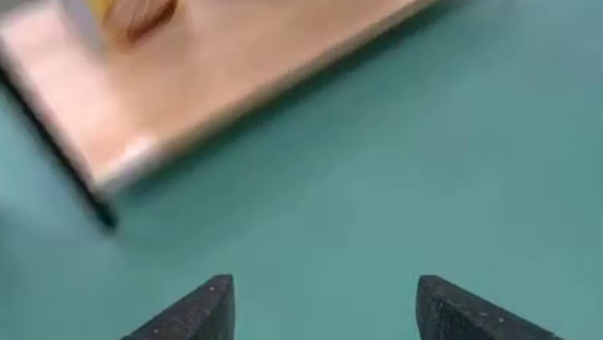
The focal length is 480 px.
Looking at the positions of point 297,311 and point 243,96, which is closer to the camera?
point 297,311

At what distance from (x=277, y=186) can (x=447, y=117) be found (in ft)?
0.457

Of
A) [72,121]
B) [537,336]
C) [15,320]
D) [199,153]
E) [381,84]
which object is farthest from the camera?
[381,84]

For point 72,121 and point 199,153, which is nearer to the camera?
point 72,121

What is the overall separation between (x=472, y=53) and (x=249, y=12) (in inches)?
7.25

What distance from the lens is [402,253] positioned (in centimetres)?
29.2

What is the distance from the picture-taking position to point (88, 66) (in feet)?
1.091

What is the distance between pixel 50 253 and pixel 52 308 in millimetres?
39

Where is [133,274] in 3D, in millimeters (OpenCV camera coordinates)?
(-103, 64, 282)

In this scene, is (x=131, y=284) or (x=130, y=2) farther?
(x=130, y=2)

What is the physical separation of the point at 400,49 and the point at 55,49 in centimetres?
26.8

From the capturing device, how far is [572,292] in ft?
0.906

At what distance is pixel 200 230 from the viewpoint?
304 mm

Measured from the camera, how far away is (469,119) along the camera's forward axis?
35.9 cm

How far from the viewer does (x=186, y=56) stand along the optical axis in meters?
0.338

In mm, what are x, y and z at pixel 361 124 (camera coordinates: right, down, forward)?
(43, -33, 359)

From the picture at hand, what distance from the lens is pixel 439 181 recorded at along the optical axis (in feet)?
1.070

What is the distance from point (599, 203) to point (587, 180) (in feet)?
0.062

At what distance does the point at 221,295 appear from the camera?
0.295 feet

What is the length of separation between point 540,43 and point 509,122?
9.8 cm

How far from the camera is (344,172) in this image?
332 mm

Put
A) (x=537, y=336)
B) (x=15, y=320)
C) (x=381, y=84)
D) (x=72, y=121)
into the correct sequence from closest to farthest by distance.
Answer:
(x=537, y=336) → (x=15, y=320) → (x=72, y=121) → (x=381, y=84)

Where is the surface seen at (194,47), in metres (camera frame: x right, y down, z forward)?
(-0.076, -0.086, 0.344)
